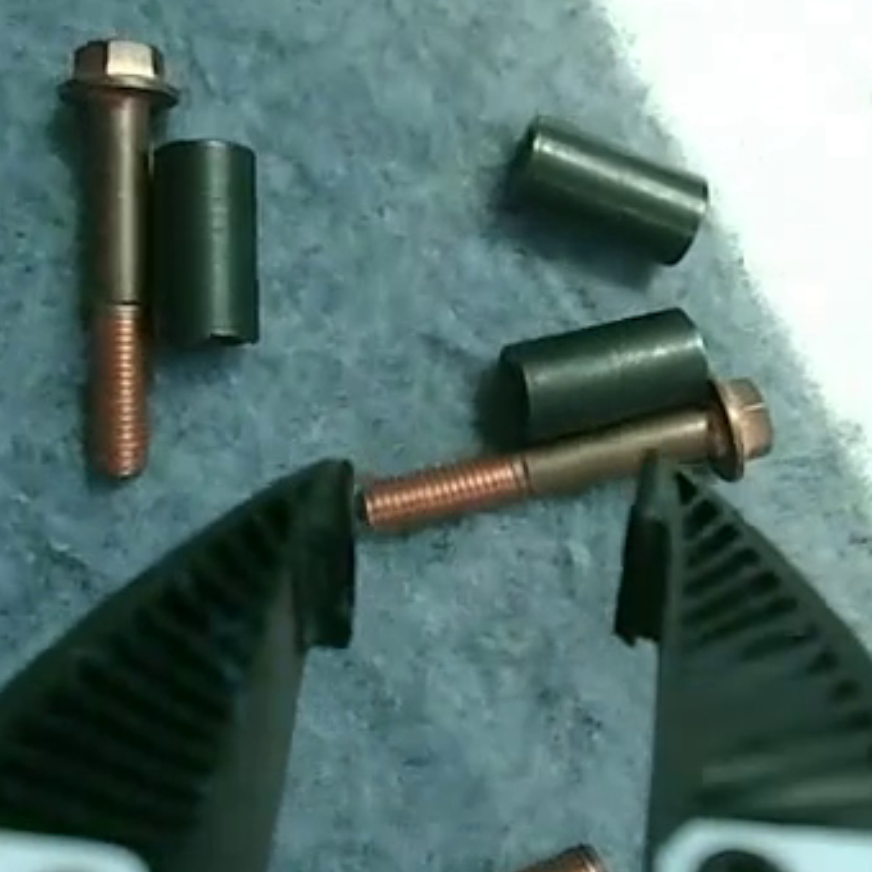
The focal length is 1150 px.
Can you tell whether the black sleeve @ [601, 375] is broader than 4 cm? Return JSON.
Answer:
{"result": false}
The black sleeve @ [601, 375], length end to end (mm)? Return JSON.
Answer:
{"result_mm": 36}
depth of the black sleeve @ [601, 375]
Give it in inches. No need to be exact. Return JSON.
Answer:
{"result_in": 8}
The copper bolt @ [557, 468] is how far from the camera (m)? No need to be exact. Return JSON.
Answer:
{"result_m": 0.21}
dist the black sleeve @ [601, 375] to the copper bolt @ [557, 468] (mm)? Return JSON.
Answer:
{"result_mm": 18}
